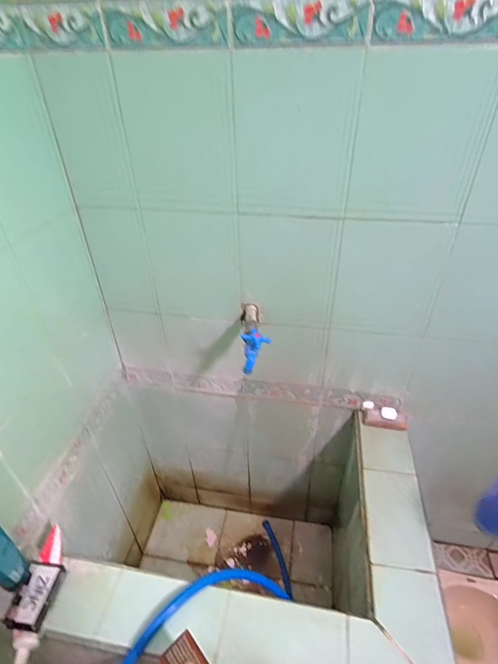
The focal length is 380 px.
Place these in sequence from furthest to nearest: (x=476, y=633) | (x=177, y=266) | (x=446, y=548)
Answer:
(x=446, y=548)
(x=476, y=633)
(x=177, y=266)

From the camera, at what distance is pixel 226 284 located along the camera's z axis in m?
0.850

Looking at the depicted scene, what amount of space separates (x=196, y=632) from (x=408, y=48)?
3.200ft

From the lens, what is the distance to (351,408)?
1.006 metres

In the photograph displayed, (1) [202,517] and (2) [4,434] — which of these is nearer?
(2) [4,434]

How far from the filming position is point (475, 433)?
972 millimetres

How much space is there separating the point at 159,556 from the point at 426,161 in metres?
1.429

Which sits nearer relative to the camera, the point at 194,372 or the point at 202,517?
the point at 194,372

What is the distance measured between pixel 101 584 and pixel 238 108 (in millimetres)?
870

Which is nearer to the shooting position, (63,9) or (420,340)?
(63,9)

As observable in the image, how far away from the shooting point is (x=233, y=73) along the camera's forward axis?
2.035 feet

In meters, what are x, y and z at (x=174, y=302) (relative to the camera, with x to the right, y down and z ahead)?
(-0.177, -0.070, 0.906)

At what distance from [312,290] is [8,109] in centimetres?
62.4

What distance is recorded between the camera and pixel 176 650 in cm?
50.8

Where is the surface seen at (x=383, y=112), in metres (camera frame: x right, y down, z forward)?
(0.216, -0.352, 0.614)

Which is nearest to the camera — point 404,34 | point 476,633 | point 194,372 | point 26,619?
point 404,34

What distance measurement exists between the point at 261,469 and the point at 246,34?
1122 millimetres

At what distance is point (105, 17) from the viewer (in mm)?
614

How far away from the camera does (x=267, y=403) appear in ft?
3.430

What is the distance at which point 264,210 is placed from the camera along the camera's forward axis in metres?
0.737

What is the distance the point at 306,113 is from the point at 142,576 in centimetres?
85.9

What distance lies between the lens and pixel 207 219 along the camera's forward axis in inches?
30.45

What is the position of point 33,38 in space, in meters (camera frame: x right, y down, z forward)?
(-0.366, -0.498, 0.660)
